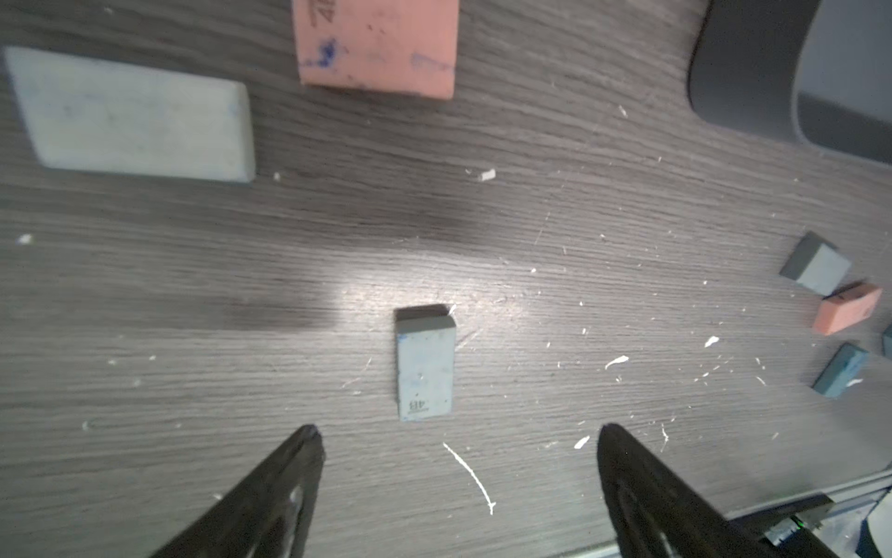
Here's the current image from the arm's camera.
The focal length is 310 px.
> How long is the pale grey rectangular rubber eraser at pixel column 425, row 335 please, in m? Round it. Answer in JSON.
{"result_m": 0.05}
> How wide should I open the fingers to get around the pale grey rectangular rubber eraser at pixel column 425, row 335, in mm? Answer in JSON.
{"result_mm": 24}
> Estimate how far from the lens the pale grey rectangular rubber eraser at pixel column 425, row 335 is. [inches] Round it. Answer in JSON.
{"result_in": 5}
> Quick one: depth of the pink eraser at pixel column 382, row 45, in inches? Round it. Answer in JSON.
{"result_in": 3}
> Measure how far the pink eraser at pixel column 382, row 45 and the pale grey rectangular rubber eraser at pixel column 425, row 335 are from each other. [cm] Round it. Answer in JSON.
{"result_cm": 10}
